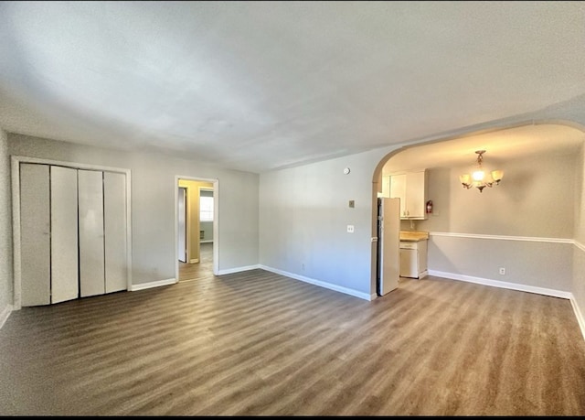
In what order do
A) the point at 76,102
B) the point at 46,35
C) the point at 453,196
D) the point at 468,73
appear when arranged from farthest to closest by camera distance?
the point at 453,196, the point at 76,102, the point at 468,73, the point at 46,35

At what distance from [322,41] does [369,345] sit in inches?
110

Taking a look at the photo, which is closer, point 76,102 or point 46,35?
point 46,35

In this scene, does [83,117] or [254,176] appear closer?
[83,117]

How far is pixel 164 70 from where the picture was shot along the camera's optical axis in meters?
1.70

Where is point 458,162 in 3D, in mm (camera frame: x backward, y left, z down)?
(-4867, -3439, -985)

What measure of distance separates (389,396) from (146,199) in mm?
4657

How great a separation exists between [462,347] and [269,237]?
4.22 meters

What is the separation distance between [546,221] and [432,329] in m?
3.45

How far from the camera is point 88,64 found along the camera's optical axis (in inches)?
64.8

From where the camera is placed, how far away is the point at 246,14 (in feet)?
4.00

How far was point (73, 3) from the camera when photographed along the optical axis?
1.16m

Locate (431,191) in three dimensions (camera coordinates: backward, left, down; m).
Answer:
(-5.64, -3.35, -0.44)

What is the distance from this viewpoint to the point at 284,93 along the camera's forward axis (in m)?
2.03

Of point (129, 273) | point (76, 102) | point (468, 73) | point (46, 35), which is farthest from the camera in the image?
point (129, 273)

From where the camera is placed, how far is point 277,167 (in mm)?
5410

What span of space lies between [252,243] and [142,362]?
394 cm

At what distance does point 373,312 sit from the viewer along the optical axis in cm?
338

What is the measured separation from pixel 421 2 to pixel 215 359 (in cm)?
301

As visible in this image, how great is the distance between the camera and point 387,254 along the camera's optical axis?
13.5ft

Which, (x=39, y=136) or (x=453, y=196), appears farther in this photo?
(x=453, y=196)

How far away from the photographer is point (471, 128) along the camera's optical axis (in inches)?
107

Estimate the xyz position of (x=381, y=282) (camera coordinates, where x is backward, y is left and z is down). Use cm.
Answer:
(-404, -153, 124)
